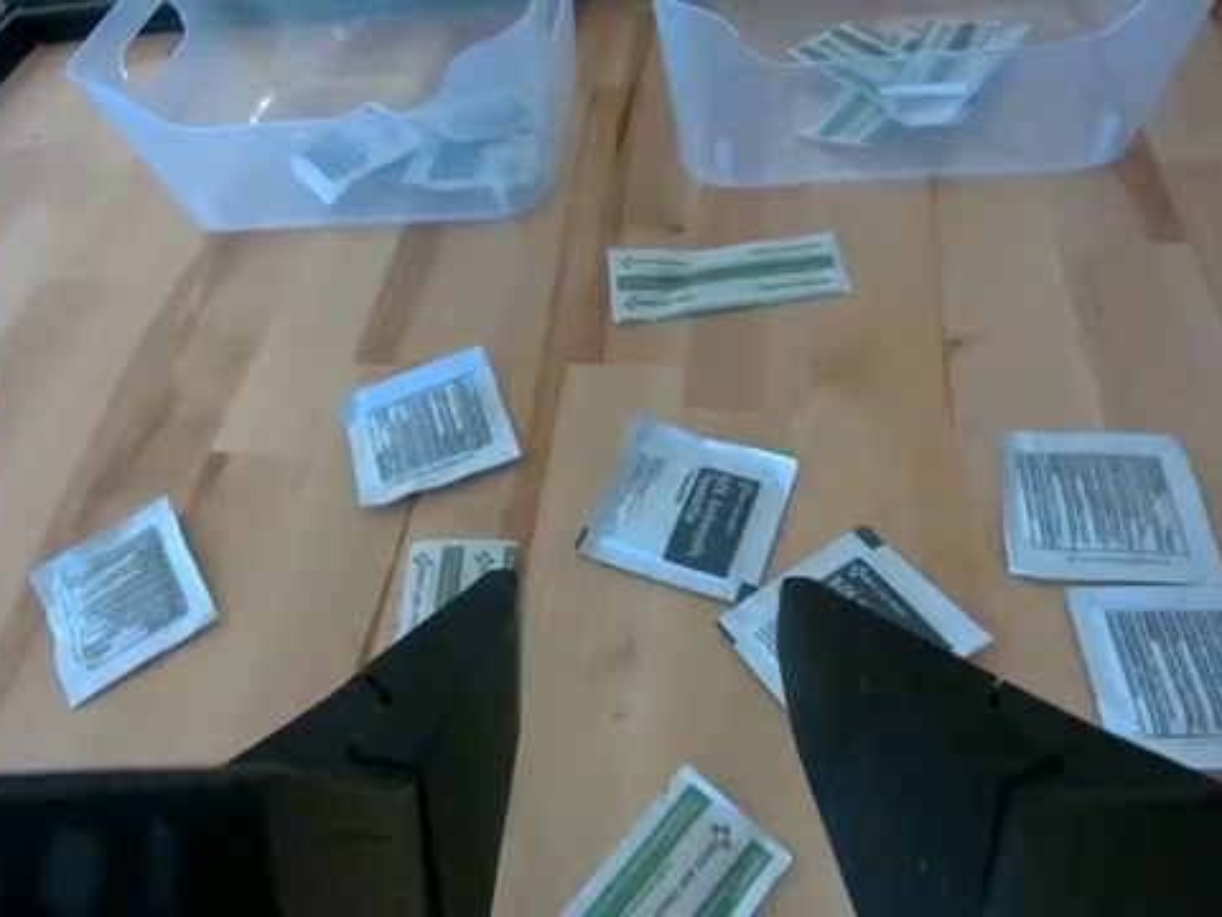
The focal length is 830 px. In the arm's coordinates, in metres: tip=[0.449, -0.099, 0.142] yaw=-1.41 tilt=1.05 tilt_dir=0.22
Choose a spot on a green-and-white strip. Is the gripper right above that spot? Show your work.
Green-and-white strip: pixel (696, 864)
Spot straight below the gripper: (674, 863)
Gap right in the picture ~ 0.006 m
Gap up in the picture ~ -0.001 m
Picture right, in the arm's axes = (cos(yaw), sin(yaw)) = (cos(-1.41), sin(-1.41)) = (0.160, -0.987)
Picture up, in the arm's axes = (-sin(yaw), cos(yaw)) = (0.987, 0.160)
Move = gap right * picture right + gap up * picture up = 0.006 * (0.160, -0.987) + (-0.001) * (0.987, 0.160) = (0.000, -0.006) m
Target = tip + move = (0.449, -0.099) + (0.000, -0.006) = (0.449, -0.105) m
Distance to move = sqrt(0.000**2 + (-0.006)**2) = 0.006 m
Lined up (within 0.02 m)? 0.006 < 0.02, so yes
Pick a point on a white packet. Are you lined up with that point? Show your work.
White packet: pixel (120, 589)
Spot straight below the gripper: (674, 863)
Gap right in the picture ~ -0.178 m
Gap up in the picture ~ 0.089 m
Picture right, in the arm's axes = (cos(yaw), sin(yaw)) = (cos(-1.41), sin(-1.41)) = (0.160, -0.987)
Picture up, in the arm's axes = (-sin(yaw), cos(yaw)) = (0.987, 0.160)
Move = gap right * picture right + gap up * picture up = -0.178 * (0.160, -0.987) + 0.089 * (0.987, 0.160) = (0.059, 0.190) m
Target = tip + move = (0.449, -0.099) + (0.059, 0.190) = (0.508, 0.091) m
Distance to move = sqrt(0.059**2 + 0.190**2) = 0.199 m
Lined up (within 0.02 m)? 0.199 >= 0.02, so no
